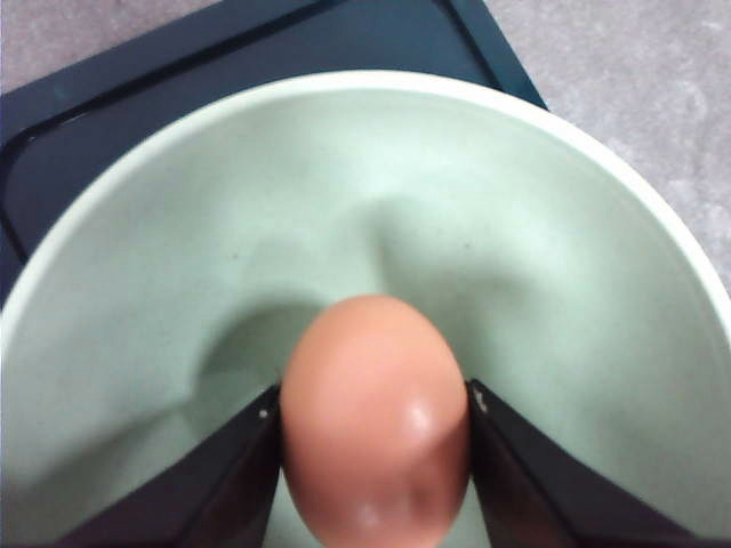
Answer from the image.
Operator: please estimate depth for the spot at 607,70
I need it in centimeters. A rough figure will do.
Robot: 18 cm
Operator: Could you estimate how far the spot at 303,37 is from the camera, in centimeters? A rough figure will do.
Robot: 16 cm
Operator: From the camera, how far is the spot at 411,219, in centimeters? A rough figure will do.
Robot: 13 cm
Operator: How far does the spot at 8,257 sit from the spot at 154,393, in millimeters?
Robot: 61 mm
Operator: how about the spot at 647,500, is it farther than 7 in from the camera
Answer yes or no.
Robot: no
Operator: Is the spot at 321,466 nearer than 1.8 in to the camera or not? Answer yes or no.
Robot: no
